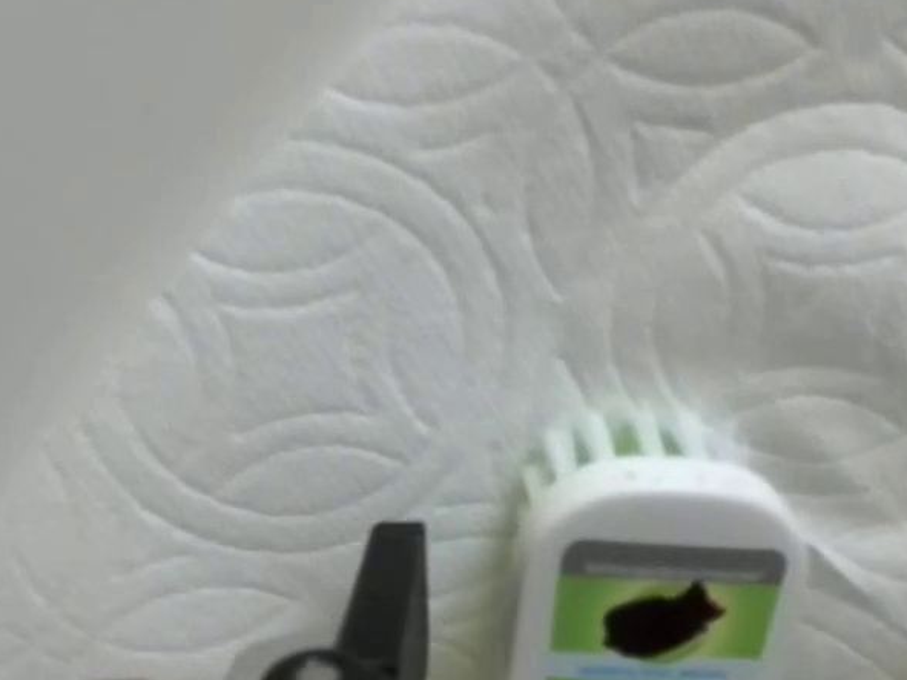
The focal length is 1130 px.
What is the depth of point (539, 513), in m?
0.15
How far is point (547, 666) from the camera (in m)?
0.15
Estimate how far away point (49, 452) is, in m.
0.17
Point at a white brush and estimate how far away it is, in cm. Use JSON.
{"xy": [659, 617], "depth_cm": 14.6}
